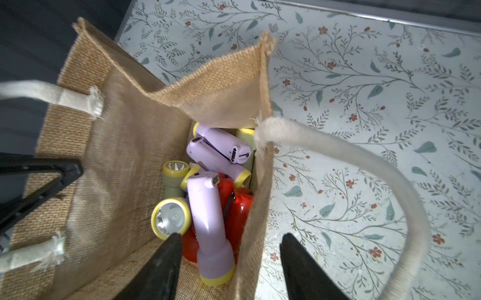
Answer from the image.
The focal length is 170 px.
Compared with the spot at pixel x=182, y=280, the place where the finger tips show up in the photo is higher.
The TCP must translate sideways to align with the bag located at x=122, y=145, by 132 mm left.
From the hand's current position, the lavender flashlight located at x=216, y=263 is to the left.
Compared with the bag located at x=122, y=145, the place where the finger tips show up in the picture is lower.
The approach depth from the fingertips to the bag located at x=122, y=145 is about 115 mm.
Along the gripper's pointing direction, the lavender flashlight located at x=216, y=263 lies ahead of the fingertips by 62 mm.
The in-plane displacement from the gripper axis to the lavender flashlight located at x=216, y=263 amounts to 22 mm left and 121 mm down.
